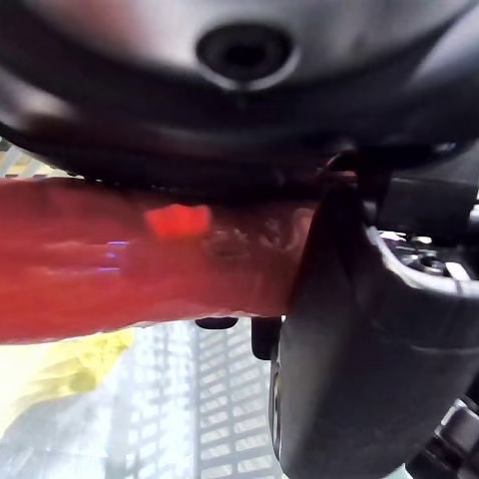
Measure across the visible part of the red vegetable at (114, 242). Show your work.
Real size: about 3.2 cm
Opposite edges: (114, 192), (114, 328)
Size in pixels = 328 - 192 = 136 px
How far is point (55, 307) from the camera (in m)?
0.065
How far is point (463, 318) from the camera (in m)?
0.045
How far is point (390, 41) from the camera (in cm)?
4.0
